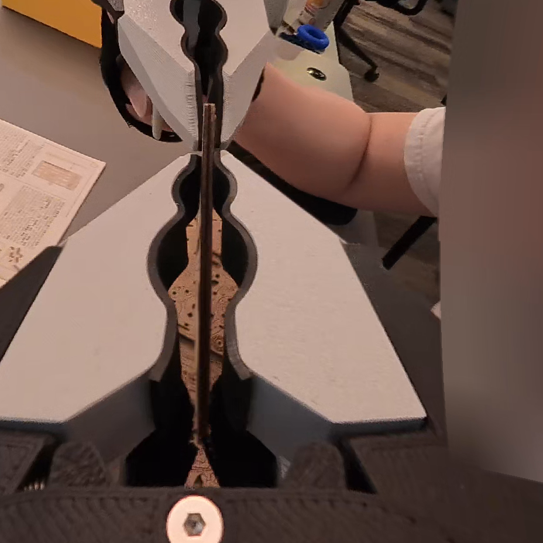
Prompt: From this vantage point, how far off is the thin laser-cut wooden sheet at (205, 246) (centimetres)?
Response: 14.7 centimetres

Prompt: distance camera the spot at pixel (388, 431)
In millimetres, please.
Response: 70 millimetres

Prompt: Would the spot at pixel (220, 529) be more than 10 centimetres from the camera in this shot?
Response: nope

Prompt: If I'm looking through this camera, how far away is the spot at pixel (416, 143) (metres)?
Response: 0.418 metres

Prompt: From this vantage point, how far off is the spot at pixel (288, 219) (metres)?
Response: 0.104 metres

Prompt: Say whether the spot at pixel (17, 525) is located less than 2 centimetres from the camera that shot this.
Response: nope

